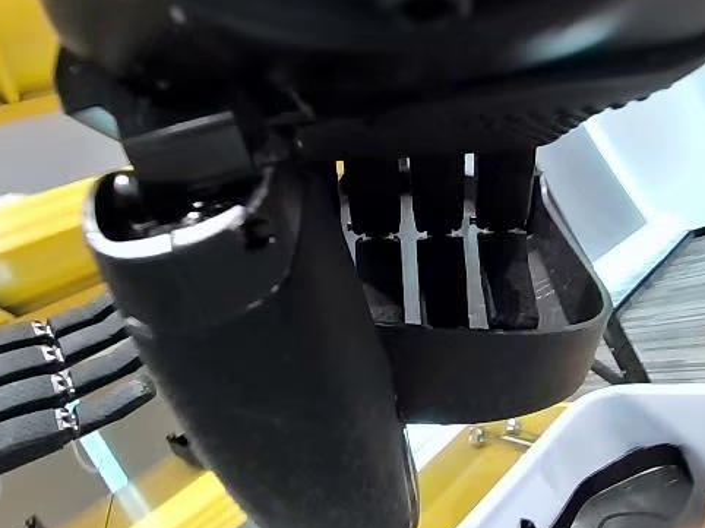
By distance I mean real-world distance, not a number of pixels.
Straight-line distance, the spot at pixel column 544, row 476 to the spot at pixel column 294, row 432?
44.1 centimeters

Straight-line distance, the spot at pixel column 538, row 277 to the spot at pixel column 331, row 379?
8.7 centimeters

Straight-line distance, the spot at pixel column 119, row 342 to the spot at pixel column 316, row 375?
22.3 centimeters

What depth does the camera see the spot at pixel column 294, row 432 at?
7.2 centimeters

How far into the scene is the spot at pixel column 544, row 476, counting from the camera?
42.1 centimeters

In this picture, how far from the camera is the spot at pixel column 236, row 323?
6.4 centimeters

